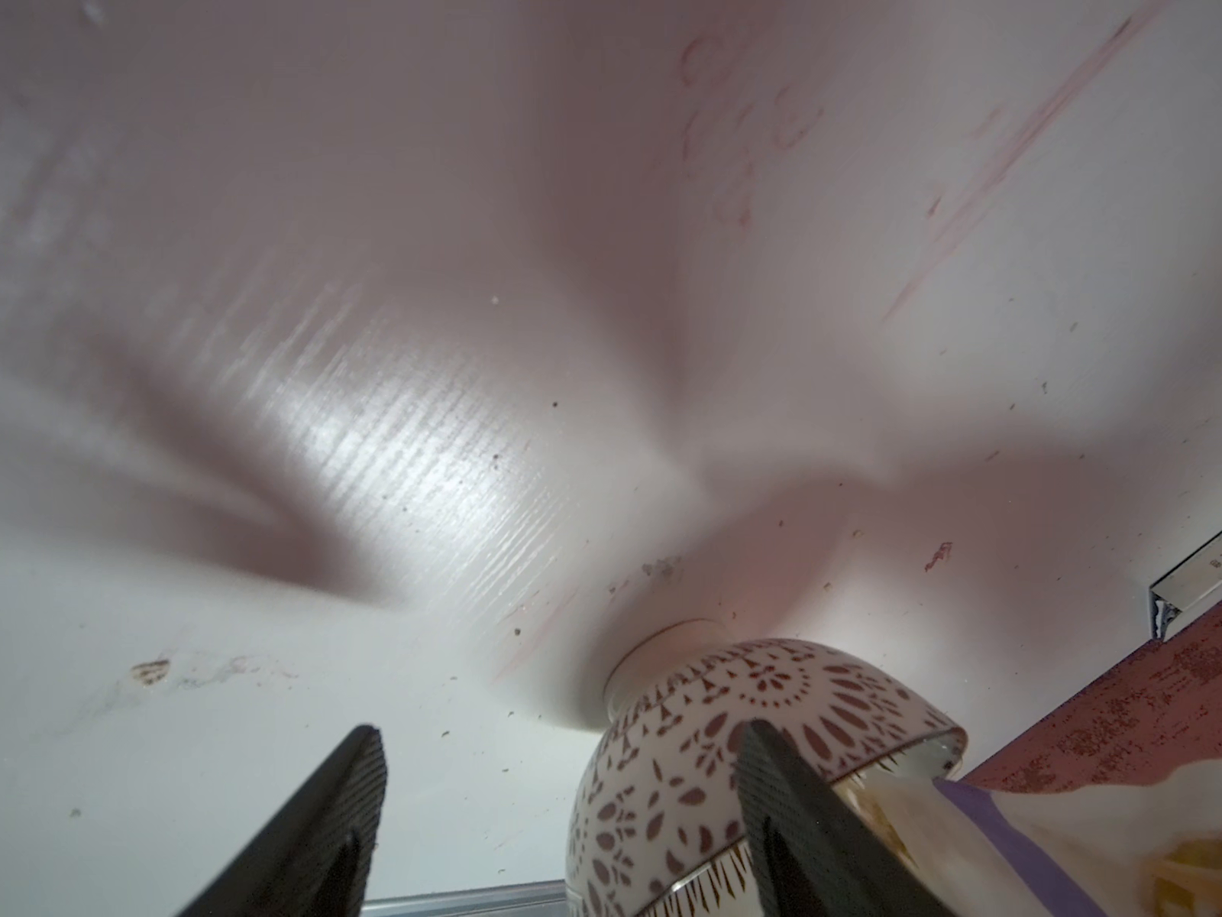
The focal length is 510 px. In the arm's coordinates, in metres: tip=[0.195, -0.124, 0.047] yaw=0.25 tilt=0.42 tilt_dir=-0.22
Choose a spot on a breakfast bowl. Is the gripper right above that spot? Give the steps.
Breakfast bowl: pixel (692, 715)
Spot straight below the gripper: (503, 584)
Gap right in the picture ≈ 0.036 m
Gap up in the picture ≈ -0.022 m
Picture right, in the arm's axes = (cos(yaw), sin(yaw)) = (cos(0.25), sin(0.25)) = (0.969, 0.247)
Picture up, in the arm's axes = (-sin(yaw), cos(yaw)) = (-0.247, 0.969)
Move = gap right × picture right + gap up × picture up = 0.036 × (0.969, 0.247) + (-0.022) × (-0.247, 0.969) = (0.040, -0.012) m
Goal = tip + move = (0.195, -0.124) + (0.040, -0.012) = (0.235, -0.136) m
Distance to move = √(0.040² + (-0.012)²) = 0.042 m
Lined up (within 0.02 m)? 0.042 ≥ 0.02, so no
